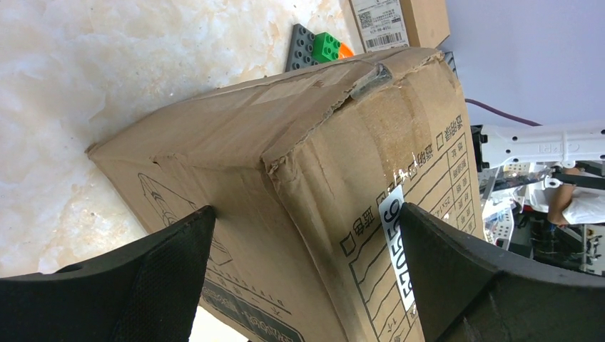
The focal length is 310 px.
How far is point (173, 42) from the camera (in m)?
0.30
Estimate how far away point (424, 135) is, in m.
0.15
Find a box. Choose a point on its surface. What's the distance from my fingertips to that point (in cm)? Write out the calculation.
Where the fingertips would meet: at (307, 211), depth ≈ 14.9 cm
Box: at (397, 23), depth ≈ 45.0 cm
Ahead = object depth − fingertip depth = 45.0 − 14.9 = 30.1 cm
Right of the fingertips ≈ 13.2 cm
Down from the fingertips ≈ -23.7 cm
Distance = √(ahead² + right² + down²) = √(30.1² + 13.2² + (-23.7)²) = 40.5 cm
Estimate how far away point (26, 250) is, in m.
0.23
